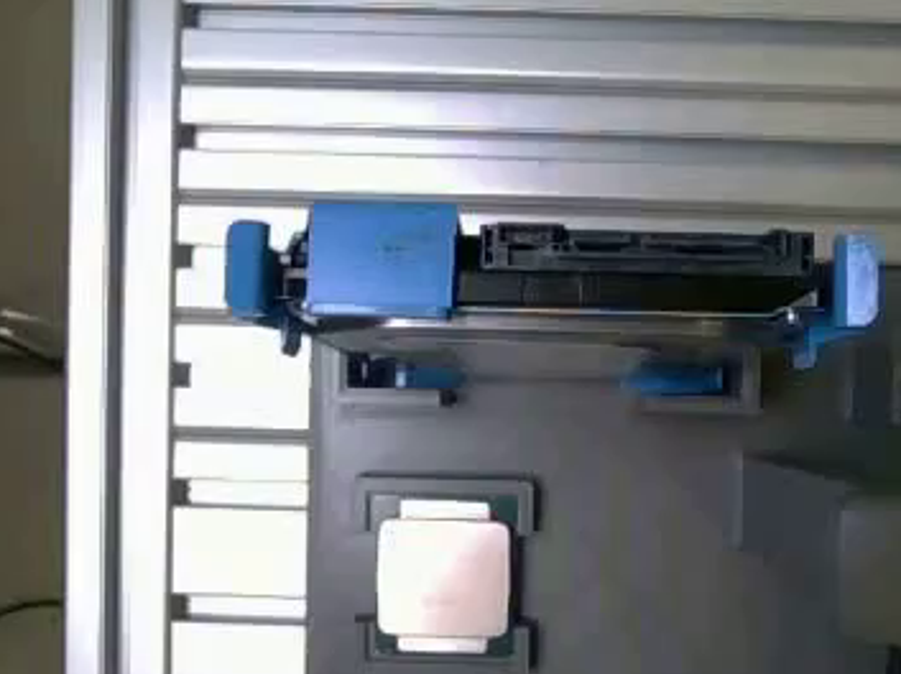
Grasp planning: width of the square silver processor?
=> 41 mm
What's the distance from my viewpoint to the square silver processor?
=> 320 mm
